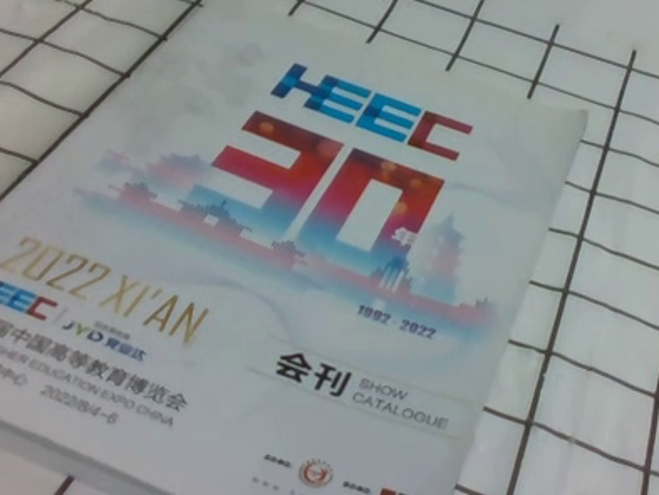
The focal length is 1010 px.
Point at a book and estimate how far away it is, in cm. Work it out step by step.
Pixel: (233, 312)
Opposite edges: (33, 172), (496, 365)
Apparent span = √((496 − 33)² + (365 − 172)²) = 502 px
Actual span ≈ 21.4 cm
Distance from the camera = focal length × actual span ÷ apparent span = 1010 × 21.4 ÷ 502 = 43.1 cm
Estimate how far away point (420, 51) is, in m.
0.582
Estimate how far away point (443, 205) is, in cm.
47.4
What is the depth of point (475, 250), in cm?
45.7
